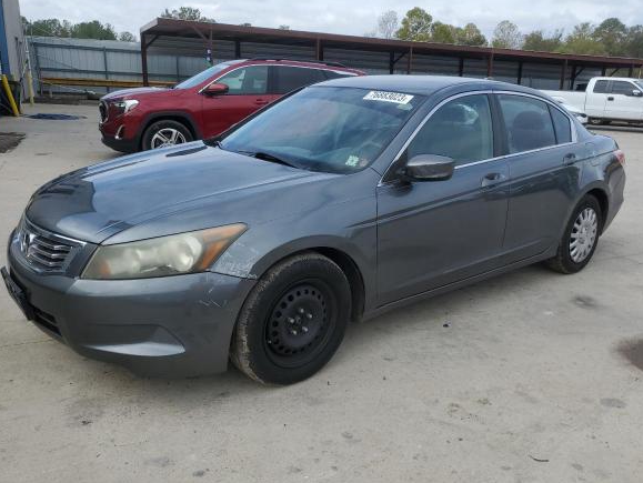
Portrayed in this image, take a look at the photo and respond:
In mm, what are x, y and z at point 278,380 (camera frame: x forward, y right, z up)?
(3062, -225, -725)

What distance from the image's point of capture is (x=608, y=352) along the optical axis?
3.68 m

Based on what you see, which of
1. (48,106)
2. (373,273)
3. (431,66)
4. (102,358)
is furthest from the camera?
(431,66)

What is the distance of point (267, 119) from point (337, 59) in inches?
1041

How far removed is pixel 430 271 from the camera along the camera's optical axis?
3.67m

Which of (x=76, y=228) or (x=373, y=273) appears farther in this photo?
(x=373, y=273)

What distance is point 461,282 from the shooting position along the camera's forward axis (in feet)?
13.0

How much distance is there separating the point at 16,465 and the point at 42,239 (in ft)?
3.40

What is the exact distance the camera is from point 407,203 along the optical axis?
11.2ft

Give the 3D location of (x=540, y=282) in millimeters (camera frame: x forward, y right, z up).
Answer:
(4866, 1828, -343)

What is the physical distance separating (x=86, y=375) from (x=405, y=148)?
2.21 m

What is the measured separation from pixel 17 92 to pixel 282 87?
11.2 meters

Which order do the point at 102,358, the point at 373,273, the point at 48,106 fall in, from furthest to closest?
the point at 48,106 → the point at 373,273 → the point at 102,358

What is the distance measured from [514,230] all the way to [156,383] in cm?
265

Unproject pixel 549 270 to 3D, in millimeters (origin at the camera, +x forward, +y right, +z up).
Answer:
(5117, 2001, -253)

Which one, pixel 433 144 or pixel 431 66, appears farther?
pixel 431 66

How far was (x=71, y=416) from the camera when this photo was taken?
2821 millimetres

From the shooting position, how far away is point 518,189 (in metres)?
4.12

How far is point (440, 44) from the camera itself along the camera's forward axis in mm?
26182

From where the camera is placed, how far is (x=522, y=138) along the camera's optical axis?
4.32 meters

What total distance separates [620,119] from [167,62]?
20.3m

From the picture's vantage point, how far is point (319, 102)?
4092mm

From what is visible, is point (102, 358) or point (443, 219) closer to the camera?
point (102, 358)
